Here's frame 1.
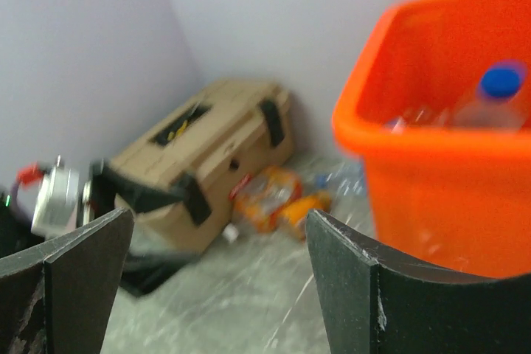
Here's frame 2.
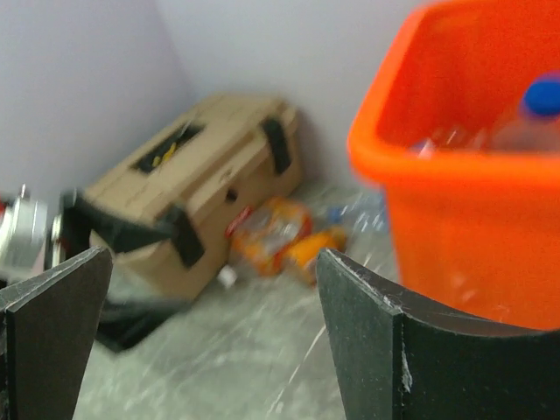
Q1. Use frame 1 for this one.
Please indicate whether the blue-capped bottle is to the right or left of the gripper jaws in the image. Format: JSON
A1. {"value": "right"}

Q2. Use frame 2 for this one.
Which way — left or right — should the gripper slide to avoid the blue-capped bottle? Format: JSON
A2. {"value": "left"}

